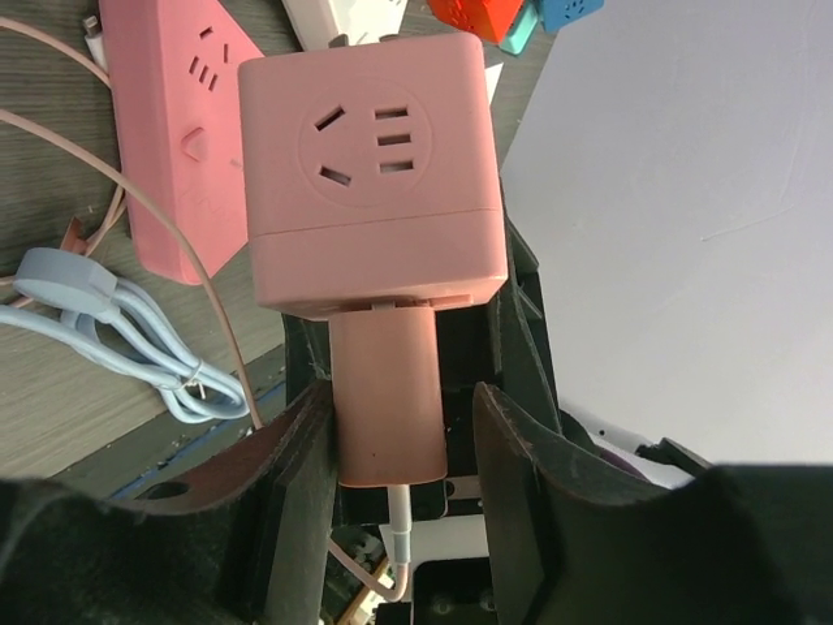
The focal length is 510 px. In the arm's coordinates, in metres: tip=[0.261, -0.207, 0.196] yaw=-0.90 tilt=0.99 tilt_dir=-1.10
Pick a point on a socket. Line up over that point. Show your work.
Socket: pixel (175, 51)
Spot straight below the gripper: (23, 140)
Error right in the picture ~ 0.057 m
Error up in the picture ~ 0.019 m
Picture right, in the arm's axes = (cos(yaw), sin(yaw)) = (cos(-0.90), sin(-0.90)) = (0.622, -0.783)
Picture up, in the arm's axes = (-sin(yaw), cos(yaw)) = (0.783, 0.622)
Move = error right * picture right + error up * picture up = 0.057 * (0.622, -0.783) + 0.019 * (0.783, 0.622) = (0.050, -0.033) m
New position = tip + move = (0.261, -0.207) + (0.050, -0.033) = (0.311, -0.240) m
Distance to move = sqrt(0.050**2 + (-0.033)**2) = 0.060 m
Lined up to begin with (within 0.02 m)? 0.060 >= 0.02, so no
